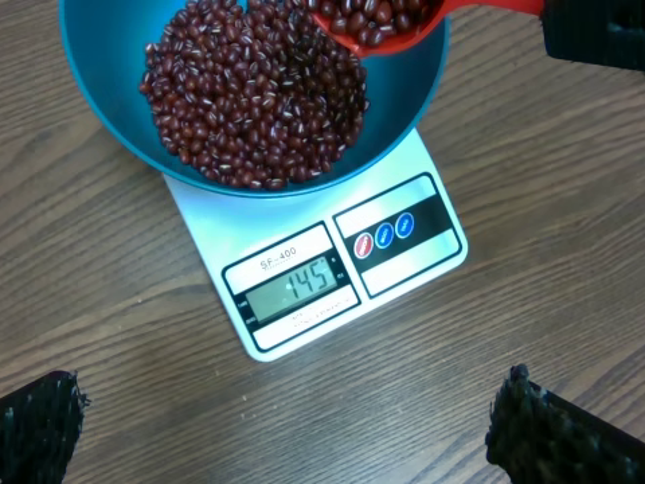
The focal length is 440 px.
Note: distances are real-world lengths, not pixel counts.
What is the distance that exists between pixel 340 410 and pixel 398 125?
0.572 ft

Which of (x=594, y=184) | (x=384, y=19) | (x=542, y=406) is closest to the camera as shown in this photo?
(x=542, y=406)

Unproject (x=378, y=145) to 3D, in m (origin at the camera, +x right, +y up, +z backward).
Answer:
(0.026, 0.046, -0.211)

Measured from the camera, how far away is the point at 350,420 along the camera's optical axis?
273 millimetres

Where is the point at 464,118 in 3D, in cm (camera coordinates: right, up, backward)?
(9.7, 8.4, -30.6)

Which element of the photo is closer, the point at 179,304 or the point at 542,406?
the point at 542,406

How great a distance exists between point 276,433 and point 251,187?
15.2 cm

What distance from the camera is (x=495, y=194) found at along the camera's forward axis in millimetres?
303

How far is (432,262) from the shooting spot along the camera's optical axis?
0.905 ft

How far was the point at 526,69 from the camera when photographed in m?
0.317

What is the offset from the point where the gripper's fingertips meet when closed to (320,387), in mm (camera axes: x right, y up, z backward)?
(6, -57, -177)

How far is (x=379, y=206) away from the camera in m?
0.268

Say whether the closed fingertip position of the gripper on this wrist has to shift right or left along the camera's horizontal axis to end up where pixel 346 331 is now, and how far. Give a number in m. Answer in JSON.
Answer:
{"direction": "right", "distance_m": 0.022}

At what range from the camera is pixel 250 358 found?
0.268 meters

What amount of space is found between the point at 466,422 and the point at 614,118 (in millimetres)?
238

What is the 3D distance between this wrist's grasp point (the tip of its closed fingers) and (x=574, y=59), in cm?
11.5

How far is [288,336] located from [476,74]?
0.726 ft

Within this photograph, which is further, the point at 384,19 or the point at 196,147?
the point at 196,147

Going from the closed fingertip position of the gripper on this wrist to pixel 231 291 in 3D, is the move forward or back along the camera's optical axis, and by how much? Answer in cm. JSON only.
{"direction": "forward", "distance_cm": 15.6}

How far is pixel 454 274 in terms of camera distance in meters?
0.293

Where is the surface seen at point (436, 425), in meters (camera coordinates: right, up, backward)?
(0.072, -0.117, -0.281)

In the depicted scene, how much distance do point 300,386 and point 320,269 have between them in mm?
75

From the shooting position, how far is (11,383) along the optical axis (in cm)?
24.5

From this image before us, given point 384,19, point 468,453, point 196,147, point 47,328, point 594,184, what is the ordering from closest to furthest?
point 384,19
point 196,147
point 47,328
point 468,453
point 594,184

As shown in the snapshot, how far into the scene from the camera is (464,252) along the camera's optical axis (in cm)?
28.0

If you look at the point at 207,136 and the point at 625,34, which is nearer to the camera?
the point at 625,34

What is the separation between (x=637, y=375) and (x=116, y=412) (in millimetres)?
340
